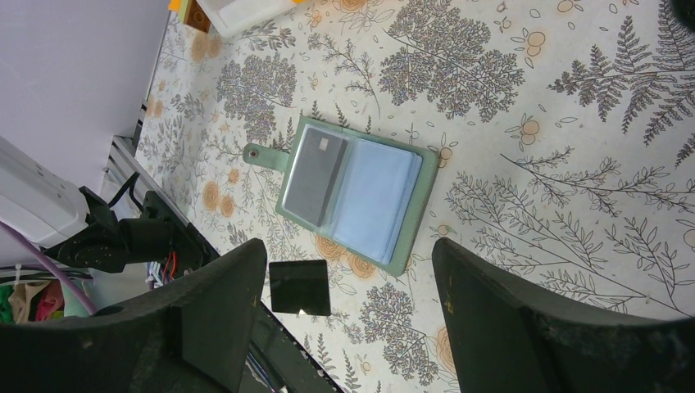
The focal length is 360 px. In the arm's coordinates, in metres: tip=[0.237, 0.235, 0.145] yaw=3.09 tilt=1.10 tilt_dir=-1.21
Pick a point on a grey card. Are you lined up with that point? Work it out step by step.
Grey card: pixel (322, 143)
Spot straight below the gripper: (469, 236)
Offset right in the picture ≈ -0.134 m
Offset up in the picture ≈ 0.087 m
Picture right, in the arm's axes = (cos(yaw), sin(yaw)) = (cos(3.09), sin(3.09)) = (-0.999, 0.052)
Picture up, in the arm's axes = (-sin(yaw), cos(yaw)) = (-0.052, -0.999)
Move = offset right × picture right + offset up × picture up = -0.134 × (-0.999, 0.052) + 0.087 × (-0.052, -0.999) = (0.129, -0.094) m
New position = tip + move = (0.237, 0.235) + (0.129, -0.094) = (0.366, 0.141) m
Distance to move = √(0.129² + (-0.094)²) = 0.160 m
Lined up (within 0.02 m)? 0.160 ≥ 0.02, so no
